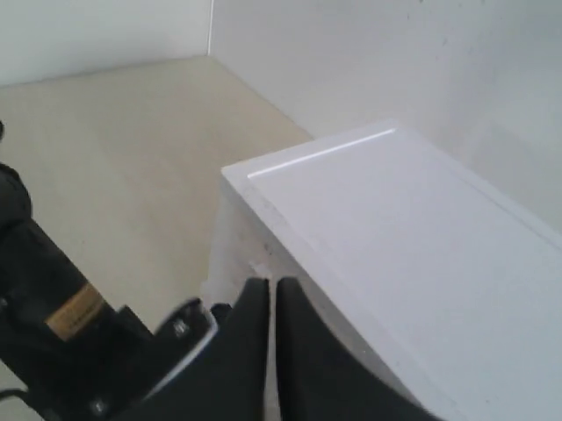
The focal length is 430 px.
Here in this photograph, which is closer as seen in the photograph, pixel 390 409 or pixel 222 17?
pixel 390 409

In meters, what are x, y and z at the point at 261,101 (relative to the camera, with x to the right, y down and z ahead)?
(-0.043, -0.215, 1.006)

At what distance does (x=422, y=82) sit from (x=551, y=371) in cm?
47.4

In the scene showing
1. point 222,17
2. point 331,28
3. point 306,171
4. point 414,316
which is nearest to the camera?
point 414,316

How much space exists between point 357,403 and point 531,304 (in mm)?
342

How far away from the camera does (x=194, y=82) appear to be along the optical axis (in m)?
1.021

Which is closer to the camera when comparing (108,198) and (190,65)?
(108,198)

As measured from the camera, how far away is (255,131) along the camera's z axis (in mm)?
904

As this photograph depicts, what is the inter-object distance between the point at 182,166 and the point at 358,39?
0.377 meters

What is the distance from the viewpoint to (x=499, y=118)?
0.597 metres

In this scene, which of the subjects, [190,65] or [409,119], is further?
[190,65]

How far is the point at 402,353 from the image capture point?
11.38 inches

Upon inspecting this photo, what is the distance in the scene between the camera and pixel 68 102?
86.6cm

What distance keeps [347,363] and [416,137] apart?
1.523 ft

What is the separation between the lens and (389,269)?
0.345 metres

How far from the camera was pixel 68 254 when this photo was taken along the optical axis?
1.935ft

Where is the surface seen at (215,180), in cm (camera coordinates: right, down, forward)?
(-11.3, -2.3, 76.2)

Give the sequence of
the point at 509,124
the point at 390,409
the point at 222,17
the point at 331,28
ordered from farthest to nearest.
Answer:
1. the point at 222,17
2. the point at 331,28
3. the point at 509,124
4. the point at 390,409

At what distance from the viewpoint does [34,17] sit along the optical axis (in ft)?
2.716

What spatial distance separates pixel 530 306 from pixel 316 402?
1.127ft

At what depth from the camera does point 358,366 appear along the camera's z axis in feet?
0.250

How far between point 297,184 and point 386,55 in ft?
1.331

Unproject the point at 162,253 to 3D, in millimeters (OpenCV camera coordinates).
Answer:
(-168, 85, 619)
